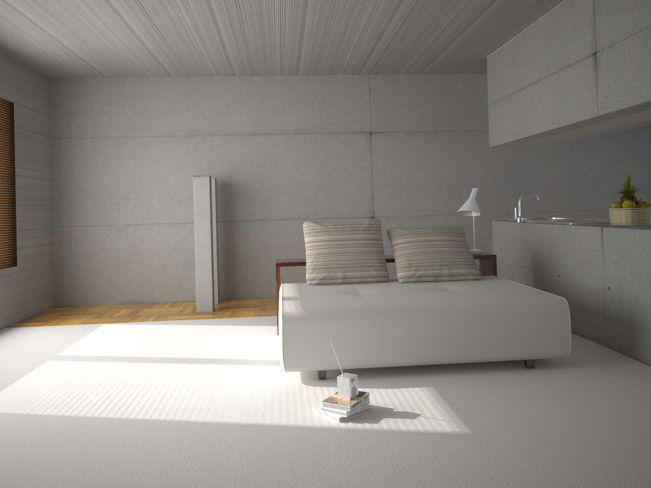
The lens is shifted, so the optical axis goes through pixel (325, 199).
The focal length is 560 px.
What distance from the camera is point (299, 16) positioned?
5.54 m

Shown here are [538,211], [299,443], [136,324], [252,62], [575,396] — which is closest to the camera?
[299,443]

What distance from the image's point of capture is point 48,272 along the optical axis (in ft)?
24.7

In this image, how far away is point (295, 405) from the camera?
3559 mm

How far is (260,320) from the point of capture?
6.32m

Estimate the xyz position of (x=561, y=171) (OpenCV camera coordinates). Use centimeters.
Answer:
(349, -40, 830)

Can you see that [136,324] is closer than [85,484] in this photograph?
No

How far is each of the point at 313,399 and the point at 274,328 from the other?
2252 millimetres

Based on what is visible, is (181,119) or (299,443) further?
(181,119)

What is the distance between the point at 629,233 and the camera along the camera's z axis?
4.42m

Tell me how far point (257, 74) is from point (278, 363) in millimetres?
4549

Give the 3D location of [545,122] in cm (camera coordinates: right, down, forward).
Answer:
(225, -79, 575)

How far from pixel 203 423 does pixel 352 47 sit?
473cm

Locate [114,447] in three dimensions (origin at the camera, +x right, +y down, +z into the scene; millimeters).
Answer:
(-1132, 1328, 3010)

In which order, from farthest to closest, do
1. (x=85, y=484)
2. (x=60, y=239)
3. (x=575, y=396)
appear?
(x=60, y=239) → (x=575, y=396) → (x=85, y=484)

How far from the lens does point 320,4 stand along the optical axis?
523cm

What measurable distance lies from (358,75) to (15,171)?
462 centimetres

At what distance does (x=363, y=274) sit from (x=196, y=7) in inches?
116

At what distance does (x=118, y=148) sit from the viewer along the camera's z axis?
780cm

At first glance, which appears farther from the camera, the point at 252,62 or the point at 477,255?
the point at 252,62

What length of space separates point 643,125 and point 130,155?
20.5 feet

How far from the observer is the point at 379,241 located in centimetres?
554

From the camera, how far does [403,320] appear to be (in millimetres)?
4041
